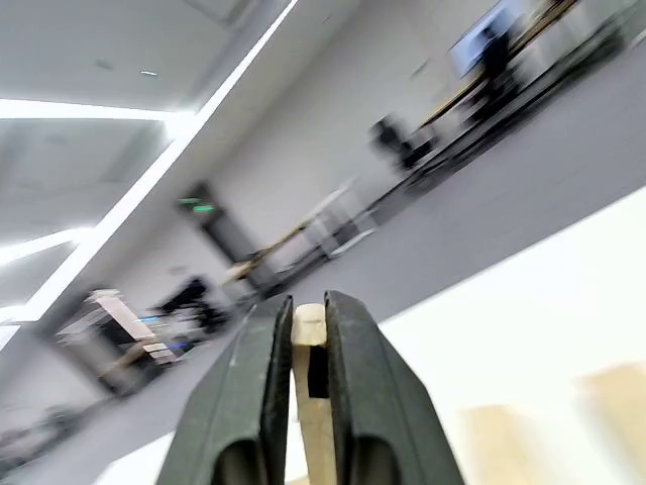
Question: Can you tell if the crossbar seen at (x=310, y=334) is more than 1 inch away from the camera?
Answer: yep

Question: Compute the depth of the point at (x=616, y=384) in camera coordinates. (in inches) Answer in a sentence.
Answer: It's 8.4 inches away.

Question: How long would a straight line from the point at (x=281, y=311) to the point at (x=572, y=460) be in inches? Tell me briefly.
Answer: Close to 9.2 inches.

Question: What depth does the camera see the point at (x=310, y=342) at in inches? Tell me briefly.
Answer: Somewhere near 3.3 inches.

Question: How far is the point at (x=468, y=405) from me, looking through this camera in inches? Tell me briefly.
Answer: 10.9 inches or so.

Question: Distance between the point at (x=616, y=384) and the crossbar seen at (x=310, y=334) please
(in inches) Answer in a sentence.
Answer: I get 10.0 inches.

